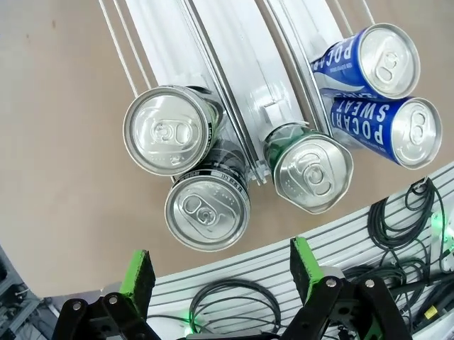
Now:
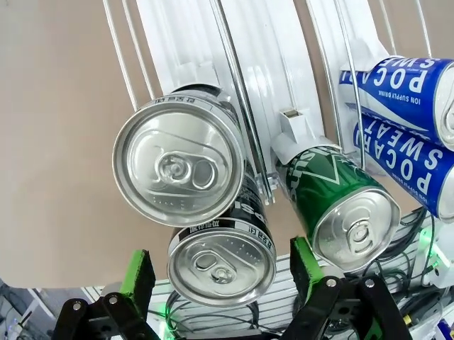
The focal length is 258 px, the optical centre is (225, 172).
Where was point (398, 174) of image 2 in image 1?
[362, 137]
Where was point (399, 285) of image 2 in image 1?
[419, 274]
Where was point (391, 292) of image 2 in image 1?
[411, 282]
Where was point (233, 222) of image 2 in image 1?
[210, 171]
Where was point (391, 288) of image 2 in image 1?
[411, 278]
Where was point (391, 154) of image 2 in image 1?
[355, 122]
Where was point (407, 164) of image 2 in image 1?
[366, 125]
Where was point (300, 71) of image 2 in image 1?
[274, 70]
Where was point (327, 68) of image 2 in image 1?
[294, 63]
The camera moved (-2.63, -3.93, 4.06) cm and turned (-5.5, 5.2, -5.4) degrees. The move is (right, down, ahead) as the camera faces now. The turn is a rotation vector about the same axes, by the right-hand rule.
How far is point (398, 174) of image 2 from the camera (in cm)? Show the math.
Same point in image 1: (362, 137)
Lens distortion: too large to triangulate
Estimated depth ≈ 15.9 cm
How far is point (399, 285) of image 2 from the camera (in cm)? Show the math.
Same point in image 1: (419, 274)
Lens distortion: too large to triangulate
Estimated depth ≈ 52.0 cm
